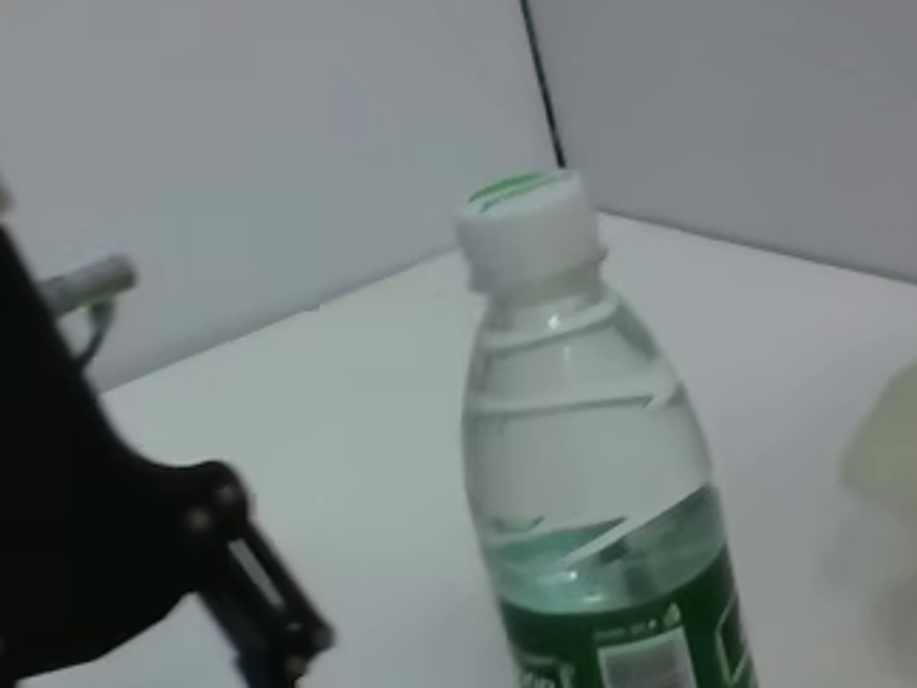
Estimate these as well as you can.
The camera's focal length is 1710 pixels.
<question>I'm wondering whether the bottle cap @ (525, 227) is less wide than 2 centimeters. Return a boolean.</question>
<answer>False</answer>
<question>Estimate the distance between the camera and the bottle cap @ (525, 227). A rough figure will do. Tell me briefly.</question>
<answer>38 centimeters.</answer>
